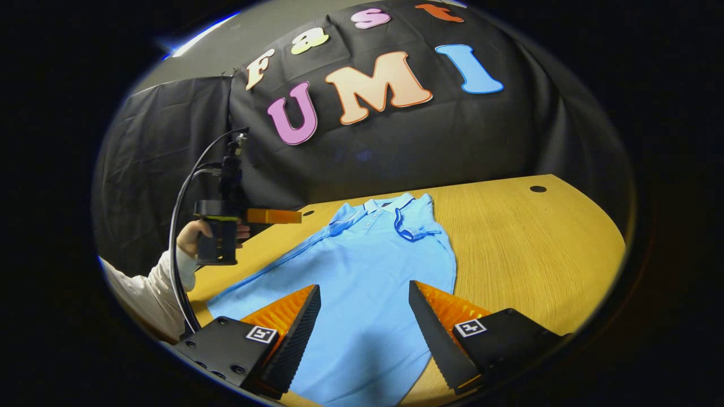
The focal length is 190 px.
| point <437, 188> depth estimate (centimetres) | 61.0 |
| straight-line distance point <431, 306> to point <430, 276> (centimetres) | 14.3 |
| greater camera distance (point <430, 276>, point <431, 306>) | point <430, 276> |
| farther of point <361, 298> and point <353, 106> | point <353, 106> |
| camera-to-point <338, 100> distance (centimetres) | 58.6 |
